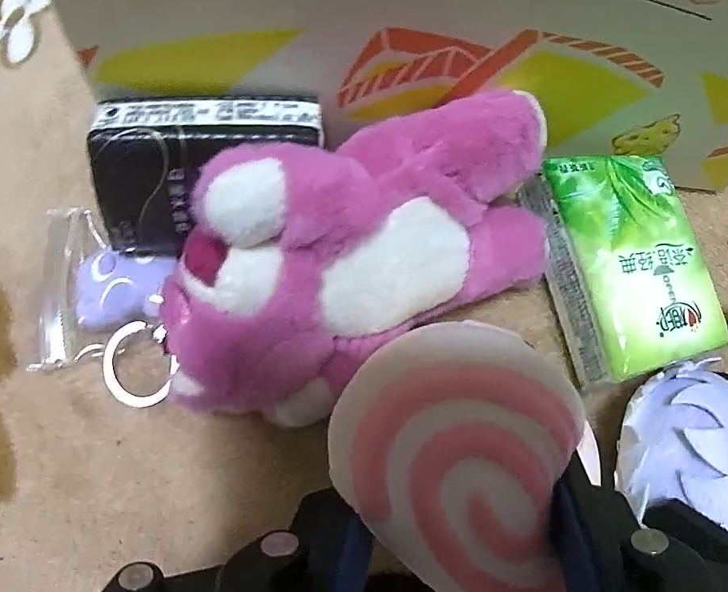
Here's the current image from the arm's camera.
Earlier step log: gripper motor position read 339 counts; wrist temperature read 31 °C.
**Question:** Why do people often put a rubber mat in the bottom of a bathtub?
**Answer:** It helps keep people from slipping on the wet surface.

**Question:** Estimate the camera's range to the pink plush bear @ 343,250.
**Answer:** 11.3 cm.

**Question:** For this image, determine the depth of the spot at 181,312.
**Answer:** 11.2 cm.

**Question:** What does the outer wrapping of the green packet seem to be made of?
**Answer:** It seems to be made of thin, shiny plastic.

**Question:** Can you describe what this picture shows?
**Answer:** A robot gripper holds a pink and white swirl-patterned object above a tan surface with a pink plush toy on a keyring, a green packet, a black box and a few other small items.

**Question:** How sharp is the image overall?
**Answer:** Slightly soft and grainy

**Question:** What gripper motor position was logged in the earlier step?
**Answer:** The gripper motor position was logged as 339 counts.

